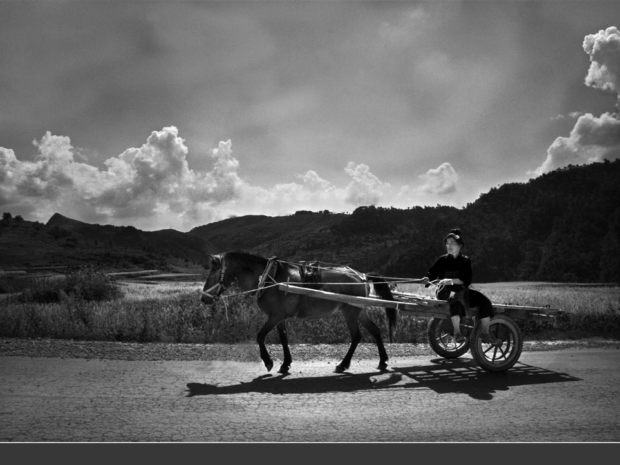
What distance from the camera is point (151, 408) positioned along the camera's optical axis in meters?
4.83

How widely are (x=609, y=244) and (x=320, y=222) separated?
3498cm

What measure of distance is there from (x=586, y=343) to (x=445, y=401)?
21.6 feet

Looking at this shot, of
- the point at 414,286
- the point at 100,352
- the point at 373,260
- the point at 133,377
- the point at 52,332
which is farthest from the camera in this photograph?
the point at 373,260

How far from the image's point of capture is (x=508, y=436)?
411 centimetres

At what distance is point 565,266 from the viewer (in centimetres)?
4160

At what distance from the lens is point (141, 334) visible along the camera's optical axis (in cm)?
992

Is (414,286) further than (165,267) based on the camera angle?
No

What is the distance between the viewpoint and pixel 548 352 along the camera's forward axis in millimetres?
8542

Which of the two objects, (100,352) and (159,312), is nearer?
(100,352)

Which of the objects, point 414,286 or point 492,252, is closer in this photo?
point 414,286

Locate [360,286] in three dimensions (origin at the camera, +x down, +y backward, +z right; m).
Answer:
(1.03, -7.68, 0.96)

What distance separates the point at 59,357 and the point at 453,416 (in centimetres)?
696

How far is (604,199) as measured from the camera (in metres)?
45.0

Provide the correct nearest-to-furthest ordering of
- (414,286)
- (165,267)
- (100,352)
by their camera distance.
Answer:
(100,352), (414,286), (165,267)

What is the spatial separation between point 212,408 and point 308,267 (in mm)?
3276

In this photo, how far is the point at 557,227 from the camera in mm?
47445

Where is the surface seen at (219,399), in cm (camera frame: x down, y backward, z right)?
(216, -520, -117)

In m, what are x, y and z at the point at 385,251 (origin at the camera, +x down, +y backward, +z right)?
(2.15, -45.24, 8.53)

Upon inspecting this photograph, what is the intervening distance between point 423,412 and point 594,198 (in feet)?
174

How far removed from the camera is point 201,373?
21.5ft

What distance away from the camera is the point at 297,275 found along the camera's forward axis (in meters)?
7.49

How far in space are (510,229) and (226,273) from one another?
4976 centimetres
